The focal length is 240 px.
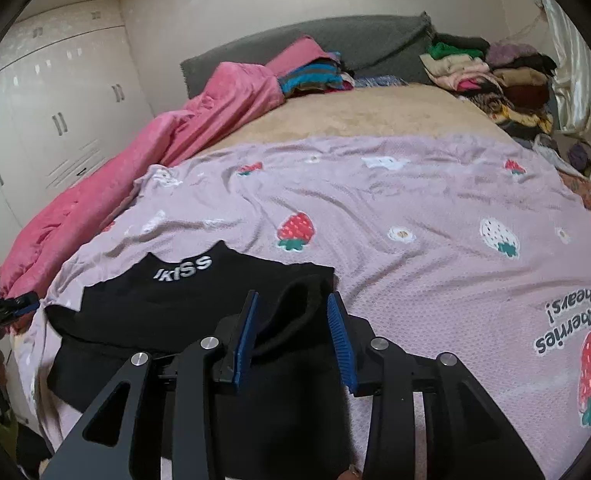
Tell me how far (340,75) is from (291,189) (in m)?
1.34

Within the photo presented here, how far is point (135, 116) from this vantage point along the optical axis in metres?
1.92

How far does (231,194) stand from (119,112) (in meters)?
2.46

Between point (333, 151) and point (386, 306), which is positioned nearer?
point (386, 306)

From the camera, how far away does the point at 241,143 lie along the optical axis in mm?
769

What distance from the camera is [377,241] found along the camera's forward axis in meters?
0.27

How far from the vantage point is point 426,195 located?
313 mm

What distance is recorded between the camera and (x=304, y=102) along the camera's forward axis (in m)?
1.12

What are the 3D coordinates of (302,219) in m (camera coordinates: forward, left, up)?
(0.331, -0.010, 0.029)

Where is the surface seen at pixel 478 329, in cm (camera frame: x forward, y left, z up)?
(15.8, -16.8, -8.2)

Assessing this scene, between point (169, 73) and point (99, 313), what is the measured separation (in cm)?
264.3

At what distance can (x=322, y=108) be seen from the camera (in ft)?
3.08

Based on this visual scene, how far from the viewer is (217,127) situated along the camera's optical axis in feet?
2.84

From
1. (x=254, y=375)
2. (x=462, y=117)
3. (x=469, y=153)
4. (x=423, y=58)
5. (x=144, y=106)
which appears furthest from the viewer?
(x=144, y=106)

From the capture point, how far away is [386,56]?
4.077 ft

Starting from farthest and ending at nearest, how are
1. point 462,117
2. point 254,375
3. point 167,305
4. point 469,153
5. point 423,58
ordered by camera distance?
point 423,58 → point 462,117 → point 469,153 → point 167,305 → point 254,375

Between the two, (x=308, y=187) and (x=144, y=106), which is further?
(x=144, y=106)

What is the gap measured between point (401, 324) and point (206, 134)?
0.94m

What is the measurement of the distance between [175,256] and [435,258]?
0.35 m

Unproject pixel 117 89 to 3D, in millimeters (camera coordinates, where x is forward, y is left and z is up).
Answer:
(1570, 1877, 1593)

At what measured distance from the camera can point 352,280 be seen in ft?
0.77

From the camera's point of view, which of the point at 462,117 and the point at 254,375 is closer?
the point at 254,375

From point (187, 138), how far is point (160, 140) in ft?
0.37
